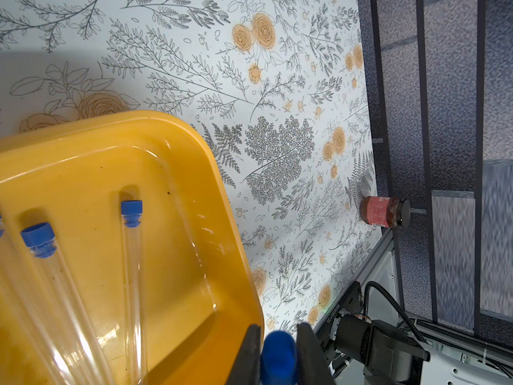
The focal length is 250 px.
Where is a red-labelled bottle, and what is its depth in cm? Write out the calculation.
Pixel: (383, 211)
Opposite edges: (384, 226), (385, 197)
Size in the image = sqrt((385 - 384)^2 + (226 - 197)^2) = 29 px
Actual size ≈ 5.4 cm
Distance = focal length * actual size / size in the image = 250 * 5.4 / 29 = 46.6 cm
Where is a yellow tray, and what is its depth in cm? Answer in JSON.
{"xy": [59, 174], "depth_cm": 18.4}
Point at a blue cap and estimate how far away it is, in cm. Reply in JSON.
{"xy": [280, 347], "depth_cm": 8.6}
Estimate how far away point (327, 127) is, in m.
0.436
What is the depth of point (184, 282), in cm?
25.9
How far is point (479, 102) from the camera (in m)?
0.469
